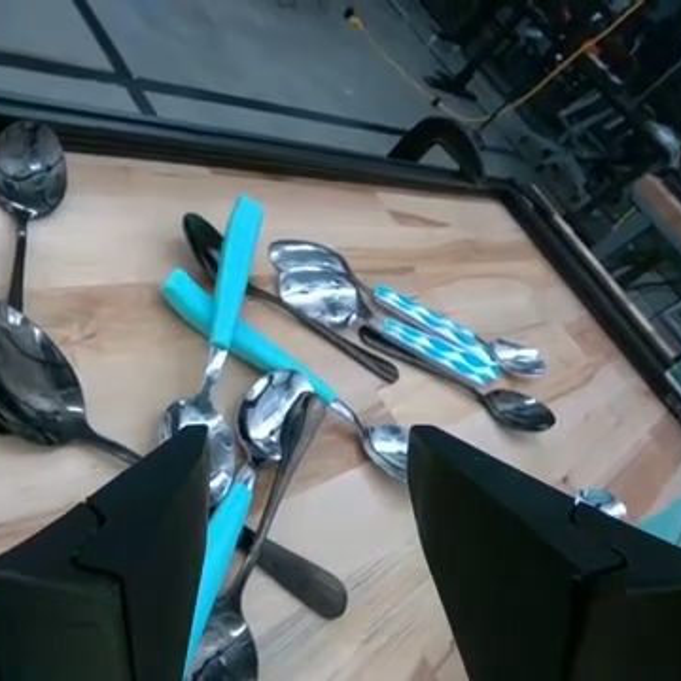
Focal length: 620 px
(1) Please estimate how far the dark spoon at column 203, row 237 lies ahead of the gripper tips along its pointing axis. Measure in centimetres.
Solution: Approx. 24.1 centimetres.
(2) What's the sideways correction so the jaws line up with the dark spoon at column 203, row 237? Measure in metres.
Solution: 0.039 metres to the left.
